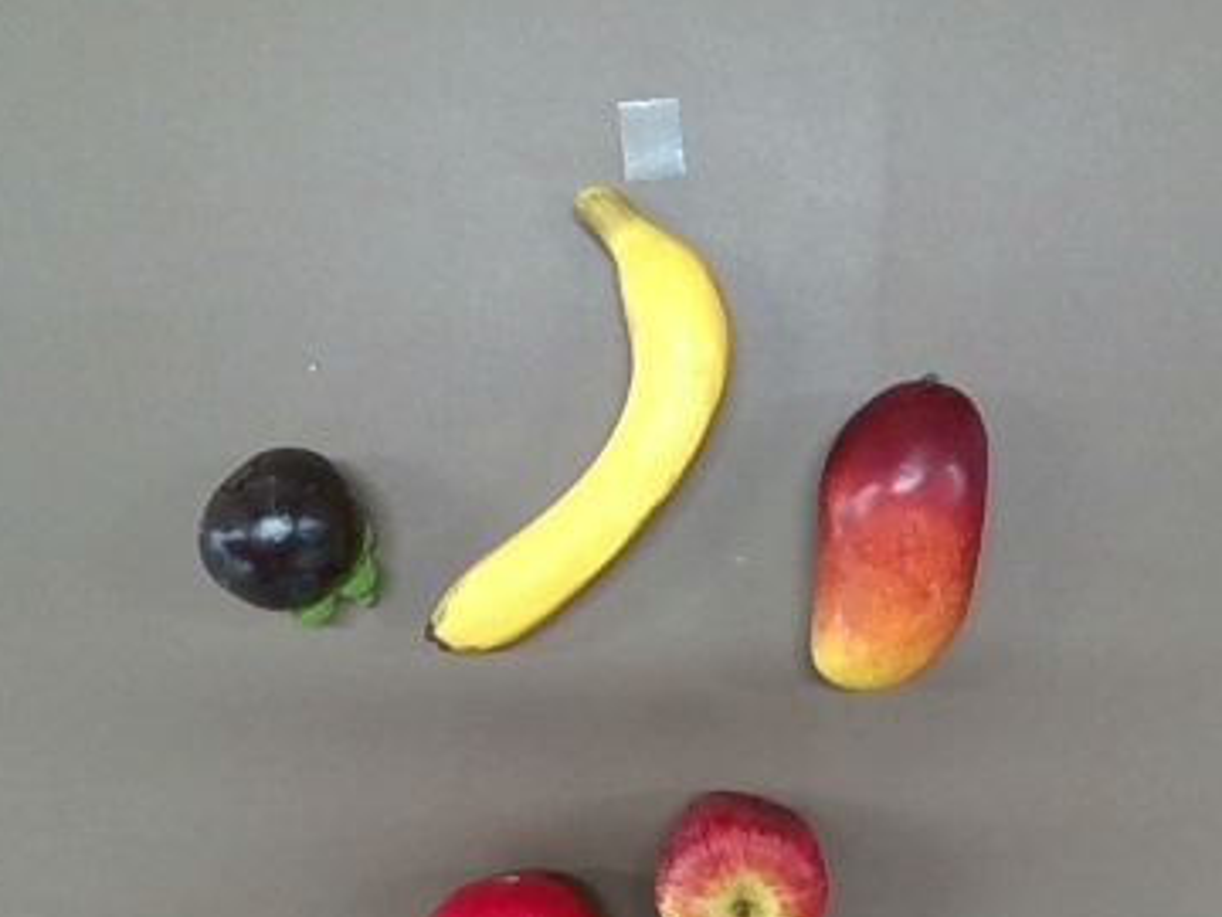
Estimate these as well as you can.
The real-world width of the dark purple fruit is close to 63 millimeters.
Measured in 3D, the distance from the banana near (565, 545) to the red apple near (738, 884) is 145 millimeters.
